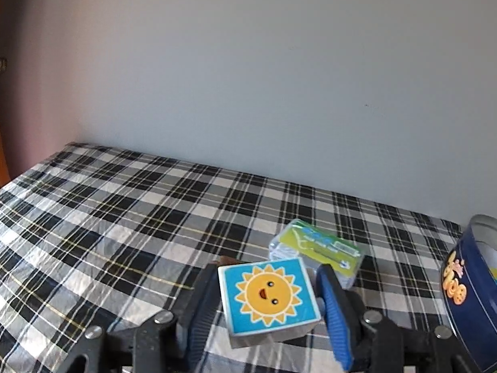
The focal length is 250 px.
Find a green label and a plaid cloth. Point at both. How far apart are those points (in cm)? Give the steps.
Green label: at (314, 242), depth ~ 21.4 cm
Plaid cloth: at (99, 235), depth ~ 20.2 cm
Gap across the image ~ 20.8 cm
Depth gap = 21.4 - 20.2 = 1.2 cm
Distance = sqrt(gap across the image**2 + depth gap**2) = sqrt(20.8**2 + 1.2**2) = 20.8 cm
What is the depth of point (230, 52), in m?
0.28
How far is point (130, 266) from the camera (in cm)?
18.3
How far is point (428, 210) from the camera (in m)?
0.35
